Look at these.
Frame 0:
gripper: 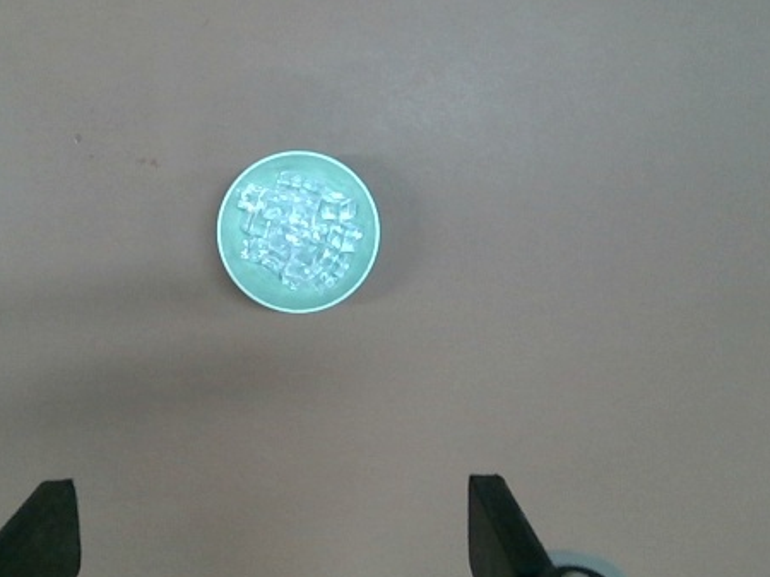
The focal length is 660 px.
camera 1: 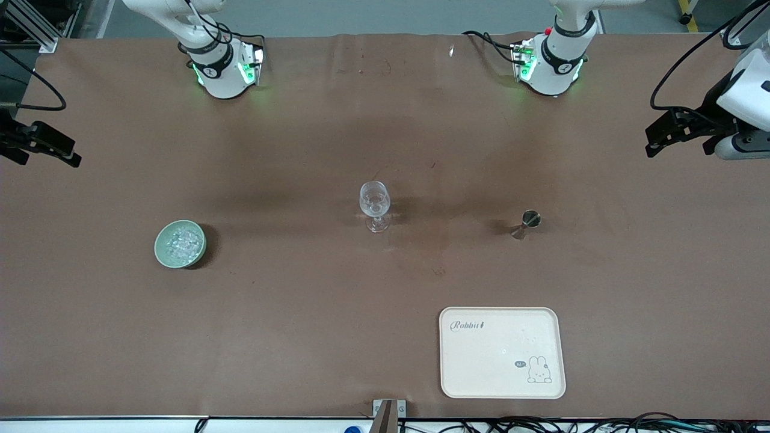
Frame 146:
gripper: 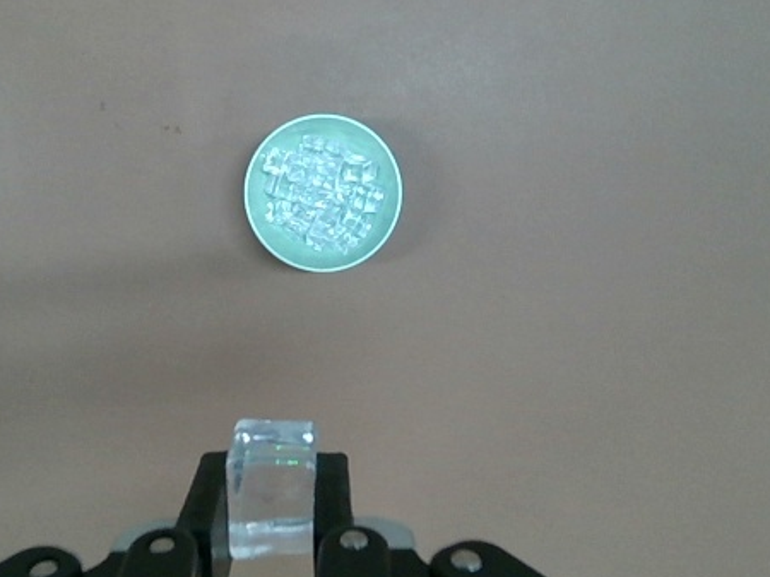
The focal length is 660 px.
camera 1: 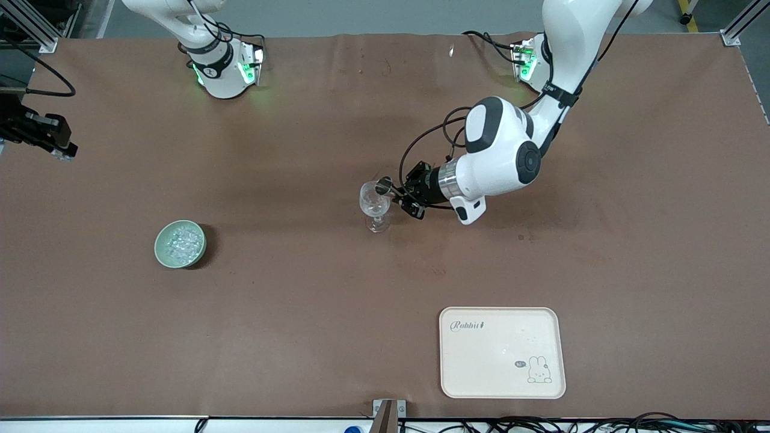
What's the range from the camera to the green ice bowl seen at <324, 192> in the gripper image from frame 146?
I'd say 0.590 metres.
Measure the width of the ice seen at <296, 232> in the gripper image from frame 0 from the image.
About 0.107 metres.
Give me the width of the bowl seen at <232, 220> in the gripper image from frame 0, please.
I'd put it at 0.137 metres.
